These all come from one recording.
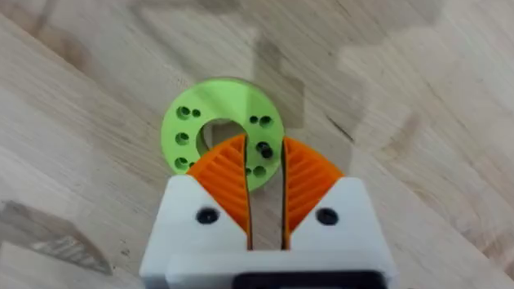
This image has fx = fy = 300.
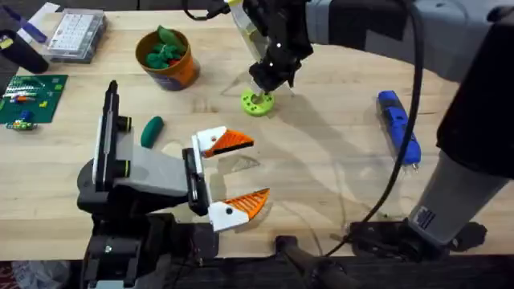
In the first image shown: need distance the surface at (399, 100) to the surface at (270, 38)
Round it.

That's roughly 11 centimetres.

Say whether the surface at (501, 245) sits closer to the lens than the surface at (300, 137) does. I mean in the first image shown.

No

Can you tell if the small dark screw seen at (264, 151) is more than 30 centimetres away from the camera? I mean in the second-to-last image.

No

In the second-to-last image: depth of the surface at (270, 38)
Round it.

The camera is 21 centimetres from the surface at (270, 38).

